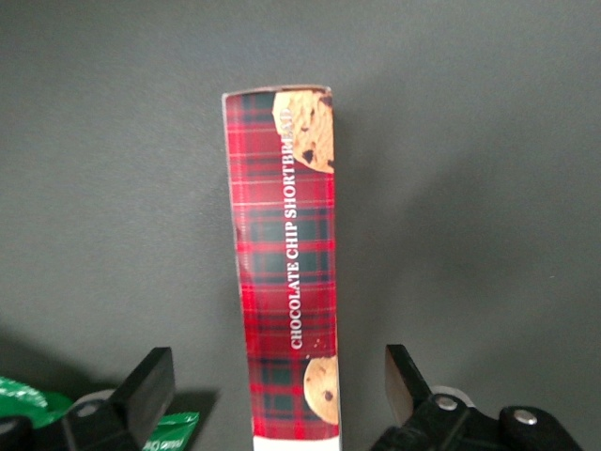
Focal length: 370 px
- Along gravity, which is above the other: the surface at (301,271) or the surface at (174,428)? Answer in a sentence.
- It's the surface at (301,271).
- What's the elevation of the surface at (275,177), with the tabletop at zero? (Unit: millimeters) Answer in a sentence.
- It's 86 mm up.
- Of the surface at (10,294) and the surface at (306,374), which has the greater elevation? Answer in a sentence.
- It's the surface at (306,374).
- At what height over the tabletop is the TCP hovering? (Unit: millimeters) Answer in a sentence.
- The drop is 72 mm.
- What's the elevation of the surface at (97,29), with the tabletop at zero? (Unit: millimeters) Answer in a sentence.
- It's 0 mm up.
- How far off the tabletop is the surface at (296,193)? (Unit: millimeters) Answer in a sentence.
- Its height is 86 mm.
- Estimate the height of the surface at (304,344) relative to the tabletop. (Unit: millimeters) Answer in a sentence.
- It's 86 mm up.
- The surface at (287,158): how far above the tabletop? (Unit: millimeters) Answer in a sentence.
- It's 85 mm up.
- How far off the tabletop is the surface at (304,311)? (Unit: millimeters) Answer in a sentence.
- Its height is 86 mm.
